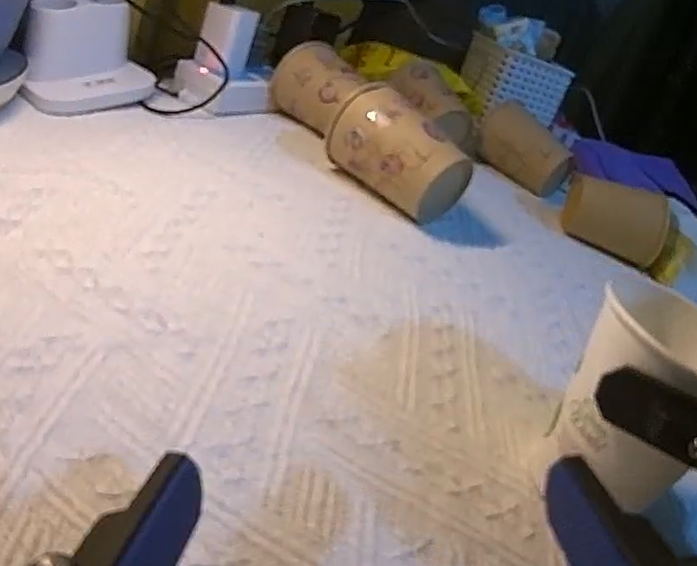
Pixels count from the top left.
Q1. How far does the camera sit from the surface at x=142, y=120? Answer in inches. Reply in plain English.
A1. About 14.3 inches from the camera.

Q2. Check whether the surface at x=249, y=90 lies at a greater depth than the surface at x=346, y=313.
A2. Yes.

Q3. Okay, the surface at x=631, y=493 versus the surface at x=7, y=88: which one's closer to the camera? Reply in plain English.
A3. Should be the surface at x=631, y=493.

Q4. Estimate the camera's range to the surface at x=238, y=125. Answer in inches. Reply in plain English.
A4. About 16.0 inches from the camera.

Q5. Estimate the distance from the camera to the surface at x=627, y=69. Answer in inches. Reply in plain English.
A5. 42.4 inches.

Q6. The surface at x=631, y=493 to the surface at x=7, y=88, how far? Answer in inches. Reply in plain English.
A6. I get 16.4 inches.

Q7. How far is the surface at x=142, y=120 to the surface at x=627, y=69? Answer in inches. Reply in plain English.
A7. My estimate is 45.6 inches.

